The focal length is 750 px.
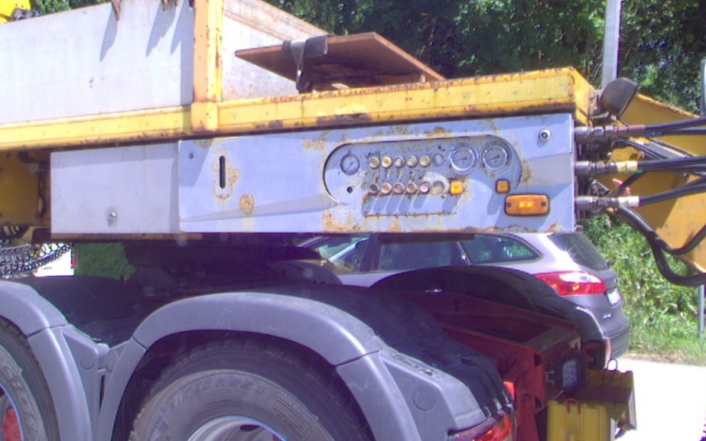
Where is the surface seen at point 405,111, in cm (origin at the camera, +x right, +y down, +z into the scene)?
(14, -29, 212)

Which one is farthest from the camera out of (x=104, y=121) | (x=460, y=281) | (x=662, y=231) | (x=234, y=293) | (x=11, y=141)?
(x=460, y=281)

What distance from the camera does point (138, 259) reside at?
3376 mm

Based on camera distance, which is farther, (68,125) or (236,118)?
(68,125)

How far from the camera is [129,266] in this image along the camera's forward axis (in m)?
3.23

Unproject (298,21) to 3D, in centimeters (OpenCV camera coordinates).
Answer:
(-19, -68, 265)

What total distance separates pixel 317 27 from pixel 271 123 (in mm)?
478

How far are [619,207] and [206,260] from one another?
5.79 ft

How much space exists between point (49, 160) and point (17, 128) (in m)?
0.28

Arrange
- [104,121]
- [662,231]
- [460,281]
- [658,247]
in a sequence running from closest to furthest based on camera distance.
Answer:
[658,247], [662,231], [104,121], [460,281]

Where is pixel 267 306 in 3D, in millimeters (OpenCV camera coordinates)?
(-484, 461, 4165)

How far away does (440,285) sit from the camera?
3970 mm

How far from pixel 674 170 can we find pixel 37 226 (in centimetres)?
259

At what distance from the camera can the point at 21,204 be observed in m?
3.21

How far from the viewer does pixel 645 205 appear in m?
2.06

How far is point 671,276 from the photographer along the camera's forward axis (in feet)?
6.80

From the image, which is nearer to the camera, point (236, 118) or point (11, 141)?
point (236, 118)

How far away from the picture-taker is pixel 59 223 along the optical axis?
3.42 m

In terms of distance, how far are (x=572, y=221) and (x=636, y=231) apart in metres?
0.30

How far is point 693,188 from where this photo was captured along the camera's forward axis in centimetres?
231

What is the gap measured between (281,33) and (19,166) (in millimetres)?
1392

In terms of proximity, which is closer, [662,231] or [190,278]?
[662,231]

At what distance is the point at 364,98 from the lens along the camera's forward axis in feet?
7.18
